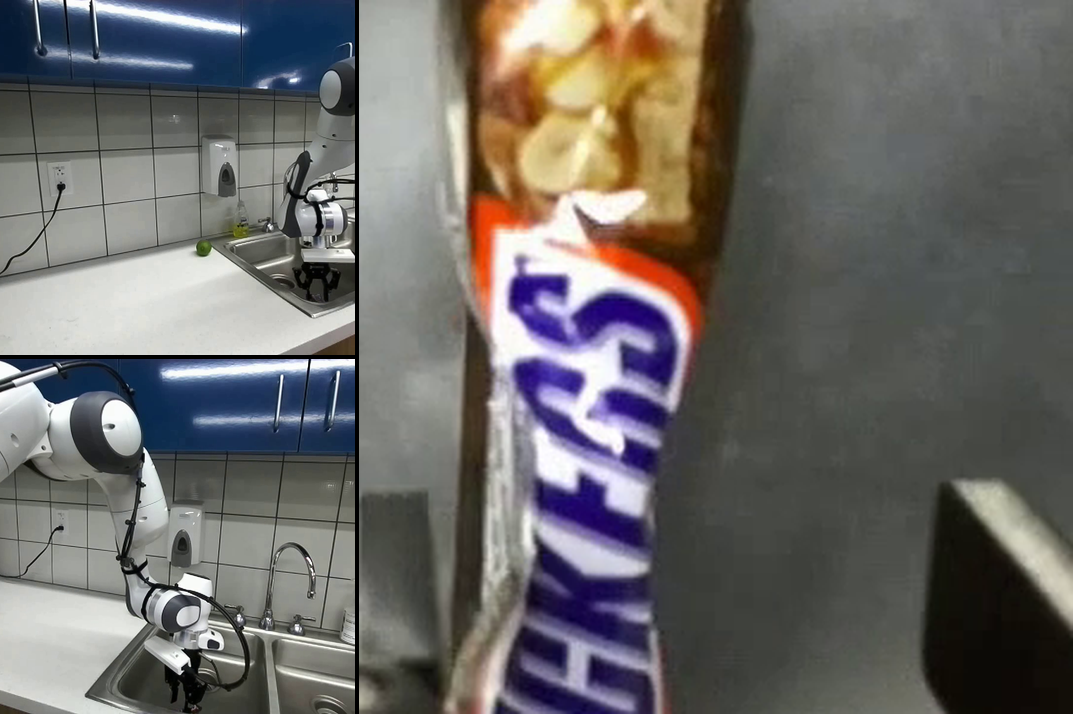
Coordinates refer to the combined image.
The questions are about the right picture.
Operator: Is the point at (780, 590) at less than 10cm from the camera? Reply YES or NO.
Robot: NO
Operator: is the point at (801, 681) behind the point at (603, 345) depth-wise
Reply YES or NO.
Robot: YES
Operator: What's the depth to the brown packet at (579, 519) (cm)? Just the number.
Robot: 17.6
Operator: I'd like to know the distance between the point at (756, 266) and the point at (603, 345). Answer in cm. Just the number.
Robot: 3.1
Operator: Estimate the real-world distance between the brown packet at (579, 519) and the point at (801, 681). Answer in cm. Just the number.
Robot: 5.0
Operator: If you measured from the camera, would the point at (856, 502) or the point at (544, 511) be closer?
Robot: point at (544, 511)
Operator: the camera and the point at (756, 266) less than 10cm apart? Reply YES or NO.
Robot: NO
